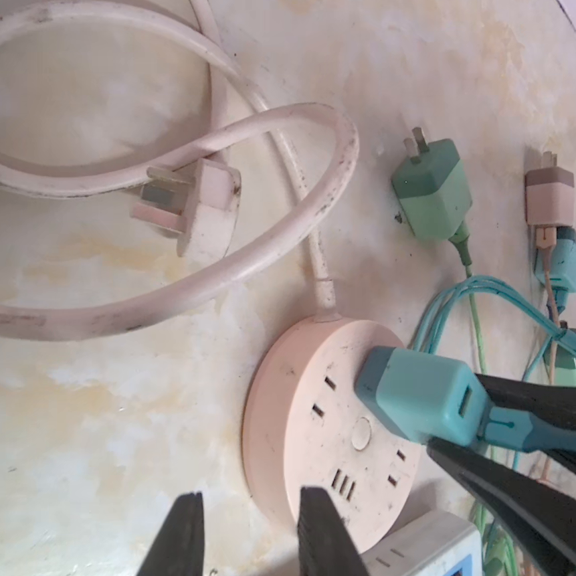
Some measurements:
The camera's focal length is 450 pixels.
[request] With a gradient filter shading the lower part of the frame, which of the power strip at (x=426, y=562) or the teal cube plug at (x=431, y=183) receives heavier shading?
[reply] The power strip
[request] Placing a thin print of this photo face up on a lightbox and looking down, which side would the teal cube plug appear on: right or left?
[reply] Right
